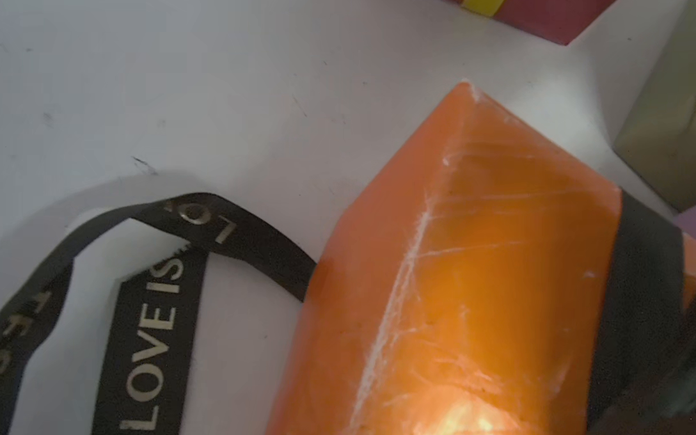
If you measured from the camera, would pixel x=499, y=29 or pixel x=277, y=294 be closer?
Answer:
pixel x=277, y=294
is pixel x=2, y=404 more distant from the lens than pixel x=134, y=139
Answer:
no
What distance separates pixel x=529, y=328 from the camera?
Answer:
around 0.091 metres
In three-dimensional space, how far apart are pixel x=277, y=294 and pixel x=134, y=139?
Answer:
around 0.077 metres
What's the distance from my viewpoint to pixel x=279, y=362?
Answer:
around 0.158 metres
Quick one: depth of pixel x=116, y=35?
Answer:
around 0.176 metres
